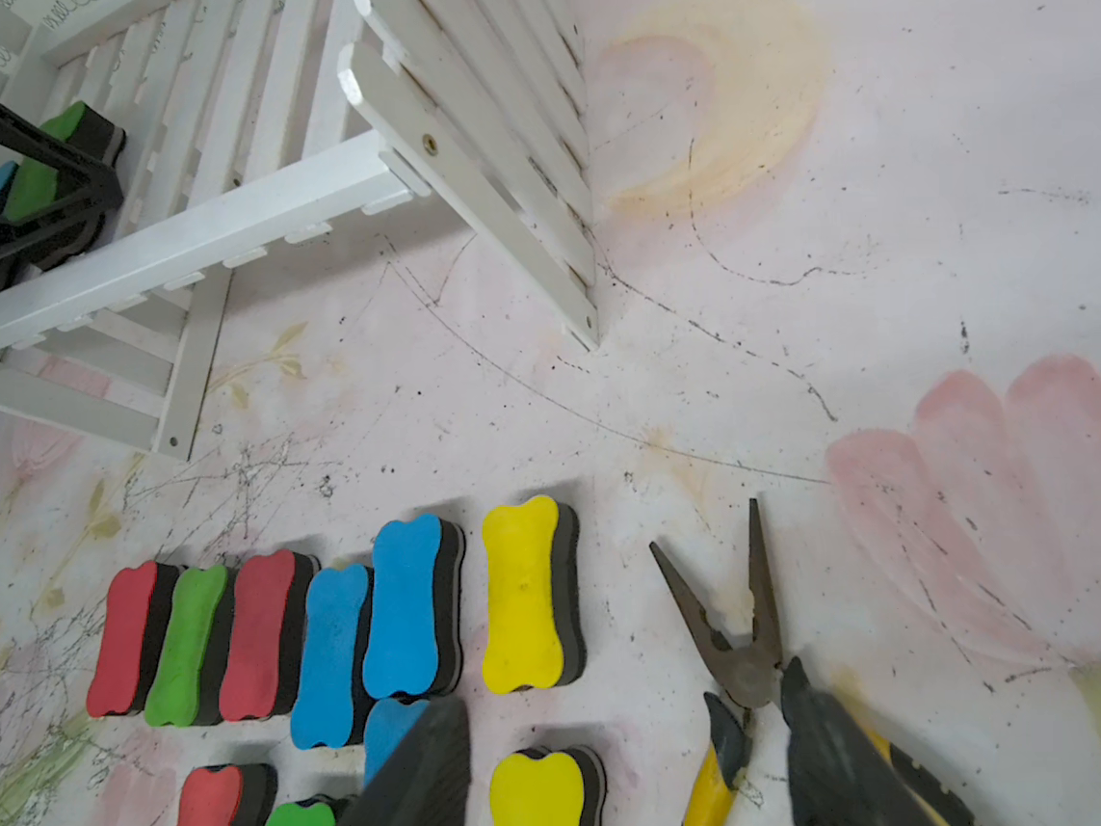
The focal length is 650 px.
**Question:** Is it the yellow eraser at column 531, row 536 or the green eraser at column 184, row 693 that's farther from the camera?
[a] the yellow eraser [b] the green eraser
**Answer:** b

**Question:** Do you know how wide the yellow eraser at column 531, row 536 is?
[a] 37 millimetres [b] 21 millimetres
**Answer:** a

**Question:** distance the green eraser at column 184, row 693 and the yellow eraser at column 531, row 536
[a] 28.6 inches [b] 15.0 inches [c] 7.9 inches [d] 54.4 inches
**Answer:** c

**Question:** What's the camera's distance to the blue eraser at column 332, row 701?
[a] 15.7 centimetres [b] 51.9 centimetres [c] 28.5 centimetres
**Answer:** c

